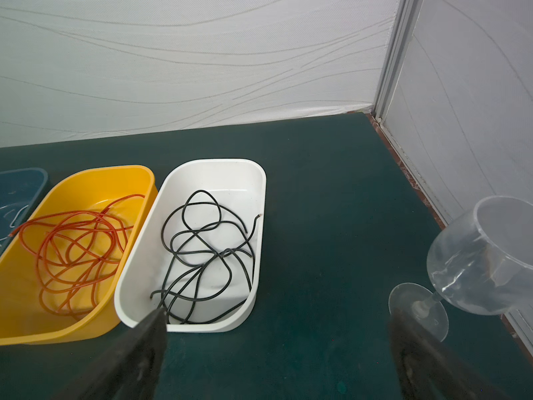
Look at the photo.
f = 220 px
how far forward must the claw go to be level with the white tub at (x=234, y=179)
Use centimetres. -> 32.6 cm
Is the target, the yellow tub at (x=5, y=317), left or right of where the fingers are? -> Left
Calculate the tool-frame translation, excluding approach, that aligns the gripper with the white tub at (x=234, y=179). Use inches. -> 2.9 in left, then 3.0 in down
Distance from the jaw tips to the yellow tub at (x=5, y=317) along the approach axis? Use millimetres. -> 117 mm
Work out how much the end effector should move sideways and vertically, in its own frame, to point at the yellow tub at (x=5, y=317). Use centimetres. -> 32.7 cm left, then 15.9 cm down
